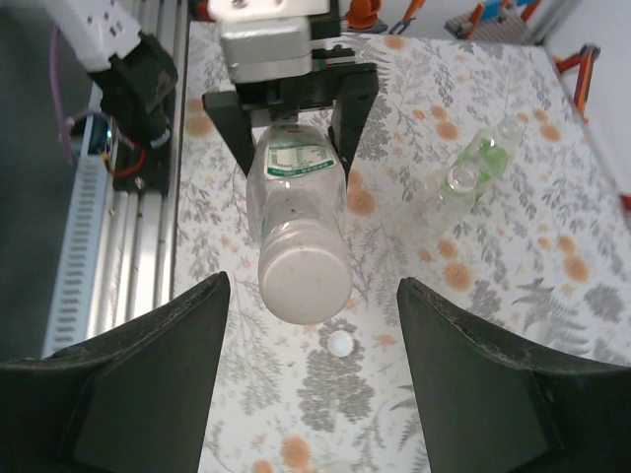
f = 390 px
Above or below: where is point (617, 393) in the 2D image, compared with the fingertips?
Point (617, 393) appears below the fingertips in the 2D image.
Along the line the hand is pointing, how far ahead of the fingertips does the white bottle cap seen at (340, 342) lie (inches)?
Close to 4.7 in.
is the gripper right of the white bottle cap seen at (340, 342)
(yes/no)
no
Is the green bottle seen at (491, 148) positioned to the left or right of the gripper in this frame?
My answer: right.
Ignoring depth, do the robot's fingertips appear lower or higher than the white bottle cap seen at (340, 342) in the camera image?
The robot's fingertips are higher in the camera image.
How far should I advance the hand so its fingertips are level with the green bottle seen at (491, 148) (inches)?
12.5 in from the fingertips.
